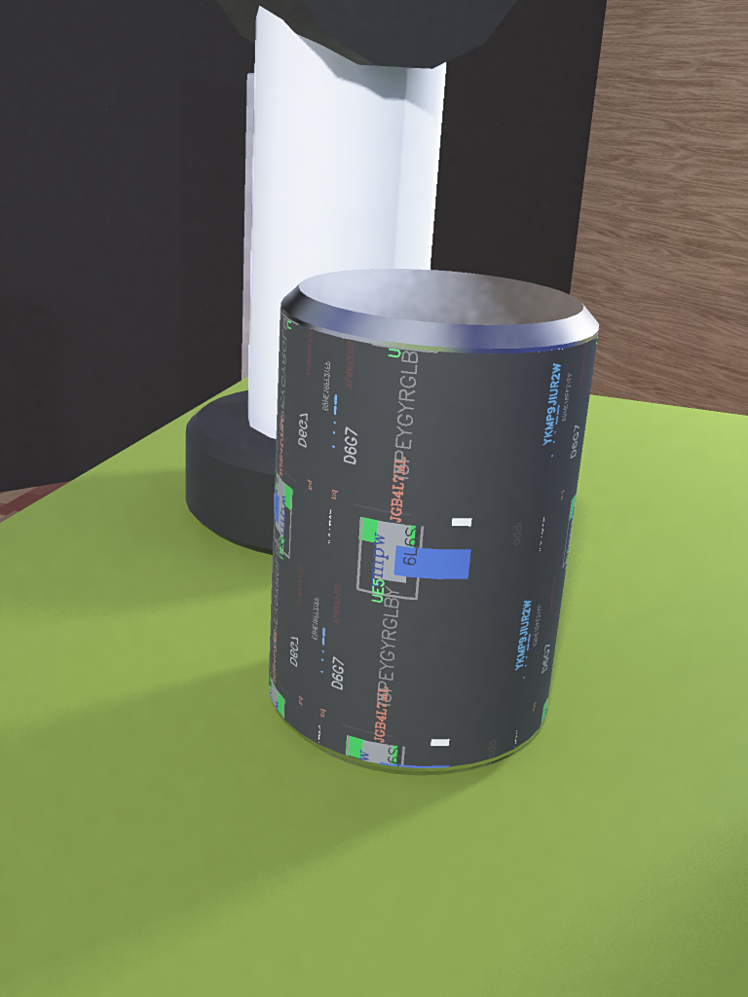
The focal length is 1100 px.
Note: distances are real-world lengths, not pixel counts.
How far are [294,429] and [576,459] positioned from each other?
0.065 meters

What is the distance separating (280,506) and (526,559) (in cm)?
6.0

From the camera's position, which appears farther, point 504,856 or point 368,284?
point 368,284

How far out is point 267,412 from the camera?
385 millimetres

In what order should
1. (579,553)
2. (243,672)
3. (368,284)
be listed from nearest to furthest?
(368,284) → (243,672) → (579,553)

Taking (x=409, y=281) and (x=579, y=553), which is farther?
(x=579, y=553)

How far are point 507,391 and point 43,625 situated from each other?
167 millimetres

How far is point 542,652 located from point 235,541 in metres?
0.148

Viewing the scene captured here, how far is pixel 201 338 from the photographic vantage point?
314.6 cm

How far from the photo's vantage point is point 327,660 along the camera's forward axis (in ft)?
0.838

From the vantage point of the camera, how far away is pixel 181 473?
1.467 ft

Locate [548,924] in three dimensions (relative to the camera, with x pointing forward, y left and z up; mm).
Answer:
(220, -35, -85)

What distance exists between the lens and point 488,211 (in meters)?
3.626

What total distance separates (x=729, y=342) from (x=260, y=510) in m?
3.346

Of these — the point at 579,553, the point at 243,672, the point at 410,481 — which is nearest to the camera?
the point at 410,481

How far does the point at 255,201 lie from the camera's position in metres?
0.368

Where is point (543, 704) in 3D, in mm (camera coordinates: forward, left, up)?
(277, -43, -52)

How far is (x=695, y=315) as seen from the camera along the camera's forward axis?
3553 mm

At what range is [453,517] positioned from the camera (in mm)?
235

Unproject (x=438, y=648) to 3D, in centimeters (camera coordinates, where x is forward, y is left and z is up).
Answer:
(24.7, -1.5, -3.4)

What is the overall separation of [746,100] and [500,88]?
753 millimetres

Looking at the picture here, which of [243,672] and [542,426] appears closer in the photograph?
[542,426]

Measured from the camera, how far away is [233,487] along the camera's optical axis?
0.372 metres
